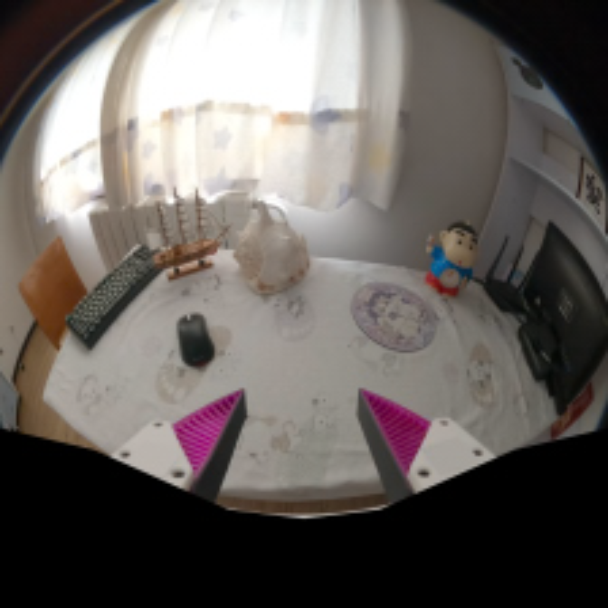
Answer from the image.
<question>camera to pixel (x=318, y=137) distance pls</question>
<answer>approx. 21.5 in</answer>
<question>depth of pixel (x=153, y=185)</question>
<answer>approx. 28.5 in</answer>
<question>How far does pixel (x=156, y=313) sit from pixel (x=291, y=297)?</question>
<answer>approx. 12.8 in</answer>
<question>Which is nearer in depth, pixel (x=142, y=199) or pixel (x=175, y=234)?</question>
<answer>pixel (x=175, y=234)</answer>
<question>What is the distance between pixel (x=175, y=234) and pixel (x=438, y=427), measured point to point?</question>
<answer>approx. 23.3 in</answer>
<question>Compute the depth of pixel (x=438, y=427) in camera coordinates.</question>
<answer>approx. 3.5 in</answer>
<question>Please estimate how far pixel (x=318, y=137) lies from pixel (x=142, y=199).</question>
<answer>approx. 27.1 in</answer>
